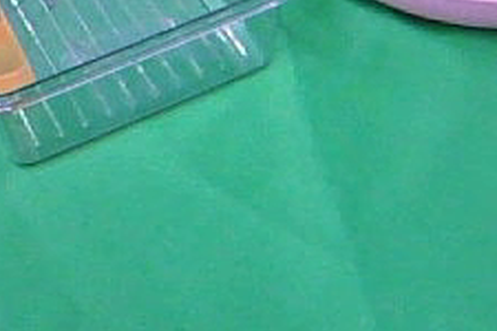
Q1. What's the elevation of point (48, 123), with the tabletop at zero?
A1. It's 2.2cm up.

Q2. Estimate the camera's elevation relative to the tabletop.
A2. The camera is at 35.4cm.

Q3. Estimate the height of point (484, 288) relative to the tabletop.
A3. Its height is 0.0cm.

